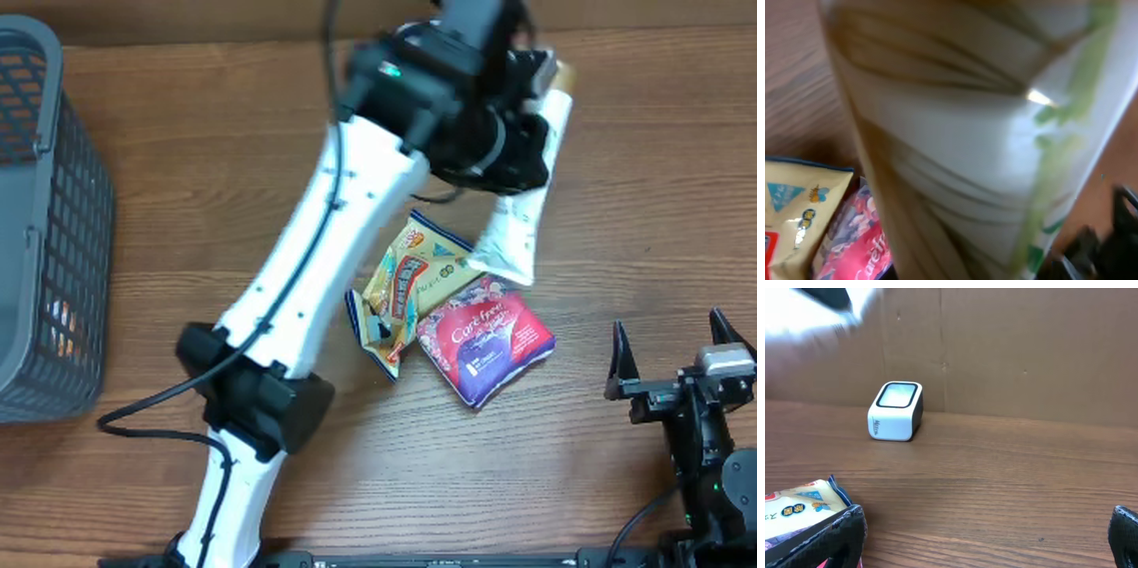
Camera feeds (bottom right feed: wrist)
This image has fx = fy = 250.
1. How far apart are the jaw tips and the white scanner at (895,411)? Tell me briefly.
Measured from the fingertips, the white scanner at (895,411) is 44 centimeters away.
